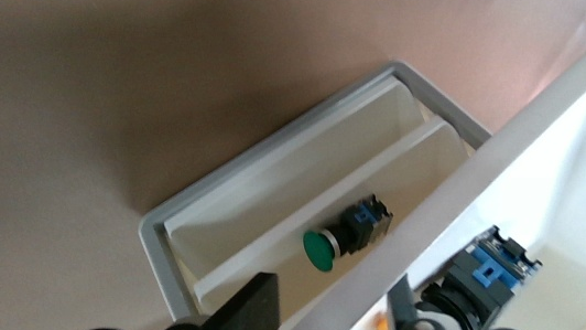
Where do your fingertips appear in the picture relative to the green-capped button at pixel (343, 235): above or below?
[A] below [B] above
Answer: A
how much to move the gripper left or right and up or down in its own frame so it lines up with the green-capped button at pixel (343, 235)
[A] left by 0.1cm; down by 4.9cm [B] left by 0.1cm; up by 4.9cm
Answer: A
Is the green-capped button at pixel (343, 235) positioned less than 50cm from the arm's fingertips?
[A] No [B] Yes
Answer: B
